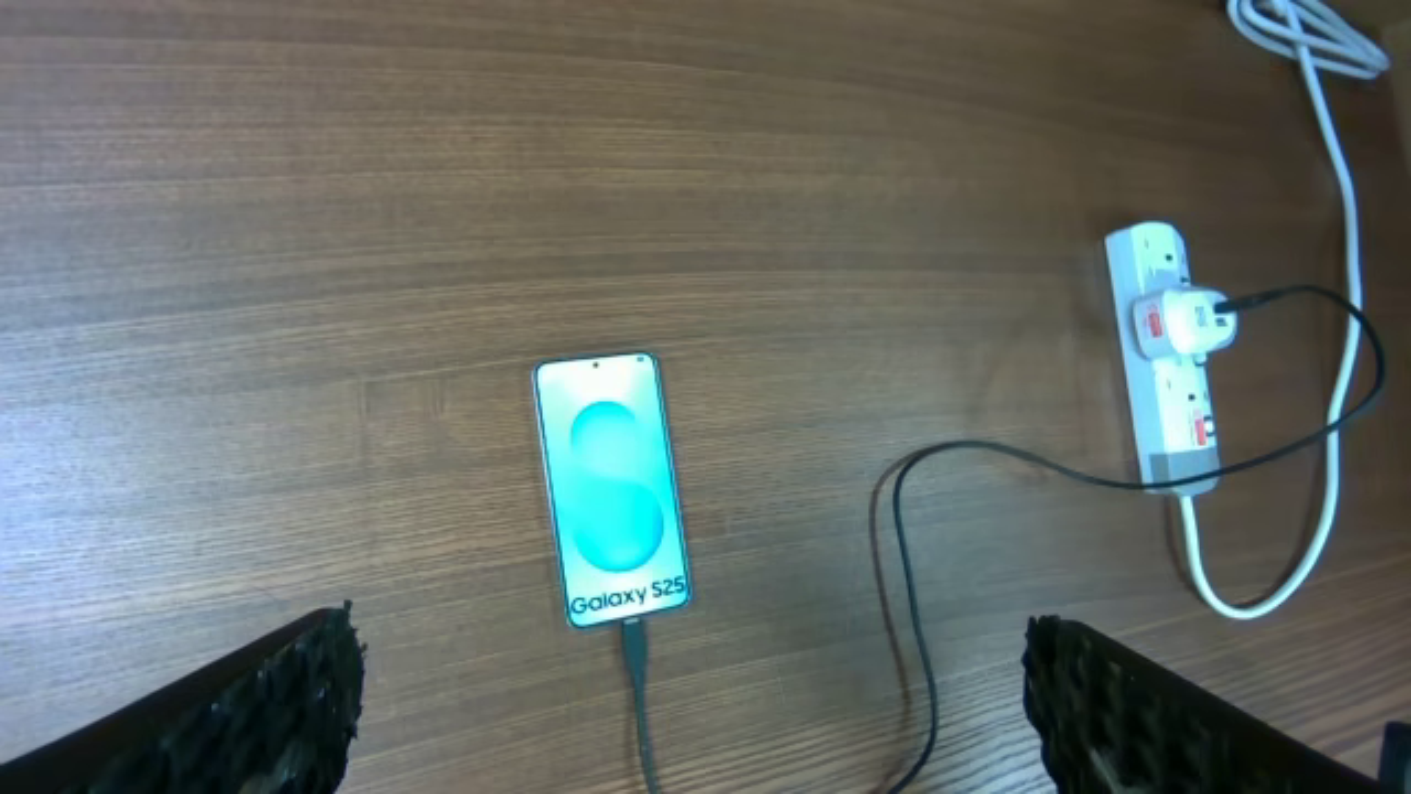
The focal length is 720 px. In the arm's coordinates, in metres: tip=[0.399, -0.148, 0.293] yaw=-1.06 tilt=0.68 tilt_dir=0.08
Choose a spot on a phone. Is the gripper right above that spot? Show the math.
Phone: at (609, 475)
Going straight down, the gripper lands at: (520, 545)
Error right in the picture ≈ 0.046 m
Error up in the picture ≈ 0.039 m
Picture right, in the arm's axes = (cos(yaw), sin(yaw)) = (cos(-1.06), sin(-1.06)) = (0.489, -0.872)
Picture up, in the arm's axes = (-sin(yaw), cos(yaw)) = (0.872, 0.489)
Move = error right * picture right + error up * picture up = 0.046 * (0.489, -0.872) + 0.039 * (0.872, 0.489) = (0.057, -0.021) m
Goal = tip + move = (0.399, -0.148) + (0.057, -0.021) = (0.456, -0.169) m
Length of the move = sqrt(0.057^2 + (-0.021)^2) = 0.061 m
Lined up (within 0.02 m)? 0.061 >= 0.02, so no
